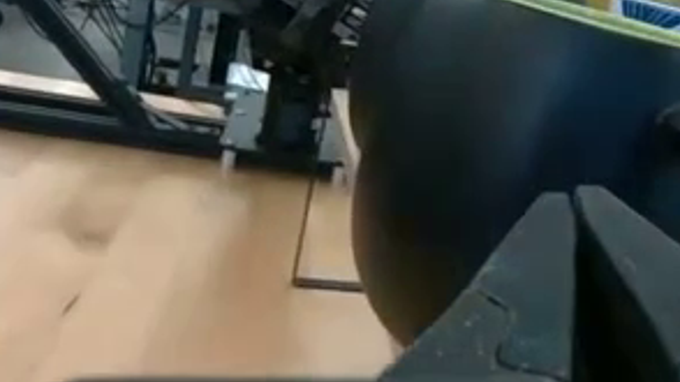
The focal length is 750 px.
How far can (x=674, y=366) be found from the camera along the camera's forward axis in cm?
5.9

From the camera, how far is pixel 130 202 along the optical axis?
0.646 meters

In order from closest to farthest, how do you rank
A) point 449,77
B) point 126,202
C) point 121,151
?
point 449,77
point 126,202
point 121,151

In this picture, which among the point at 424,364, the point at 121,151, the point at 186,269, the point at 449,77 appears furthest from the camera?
the point at 121,151

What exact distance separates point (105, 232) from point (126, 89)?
0.217 meters

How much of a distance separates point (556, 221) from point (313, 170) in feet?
2.217

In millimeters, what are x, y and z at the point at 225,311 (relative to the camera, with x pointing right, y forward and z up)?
(-69, 514, -75)

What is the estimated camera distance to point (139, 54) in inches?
85.95

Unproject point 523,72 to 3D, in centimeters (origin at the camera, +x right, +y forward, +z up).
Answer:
(3.7, 14.8, 2.4)

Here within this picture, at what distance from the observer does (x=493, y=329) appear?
6.6cm

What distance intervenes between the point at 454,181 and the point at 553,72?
1.20 inches

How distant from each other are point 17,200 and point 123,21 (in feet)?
5.493

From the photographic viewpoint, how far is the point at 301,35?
0.637 meters

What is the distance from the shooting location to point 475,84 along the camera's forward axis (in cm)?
15.3

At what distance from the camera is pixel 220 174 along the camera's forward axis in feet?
2.407

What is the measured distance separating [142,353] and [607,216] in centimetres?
40.3

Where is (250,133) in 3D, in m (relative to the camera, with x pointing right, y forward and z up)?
(-0.085, 0.777, 0.059)

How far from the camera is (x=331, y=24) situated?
63.8 cm

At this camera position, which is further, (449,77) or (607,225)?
(449,77)

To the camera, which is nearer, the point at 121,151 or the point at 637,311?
the point at 637,311

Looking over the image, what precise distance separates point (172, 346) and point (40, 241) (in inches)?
5.94

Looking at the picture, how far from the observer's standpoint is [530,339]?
2.54 inches

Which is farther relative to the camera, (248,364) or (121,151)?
(121,151)
